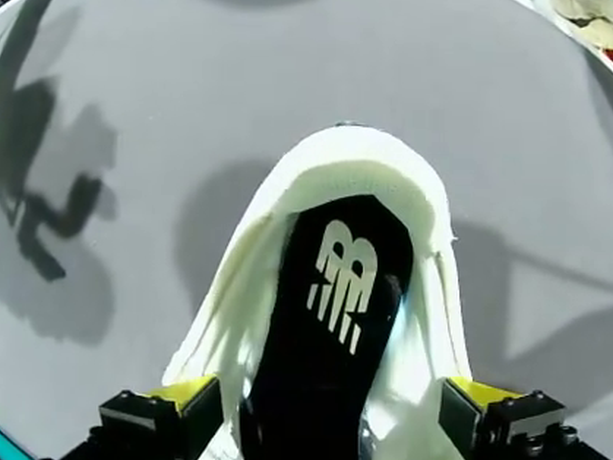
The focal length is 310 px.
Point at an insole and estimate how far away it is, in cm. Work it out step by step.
Position in the image: (347, 262)
Edges: (265, 344), (376, 368)
Size in the image = sqrt((376 - 265)^2 + (368 - 344)^2) = 114 px
Real size ≈ 5.6 cm
Depth = focal length * real size / size in the image = 310 * 5.6 / 114 = 15.2 cm
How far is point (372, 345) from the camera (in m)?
0.14
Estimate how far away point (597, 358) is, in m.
0.22
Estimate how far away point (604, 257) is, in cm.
21.9
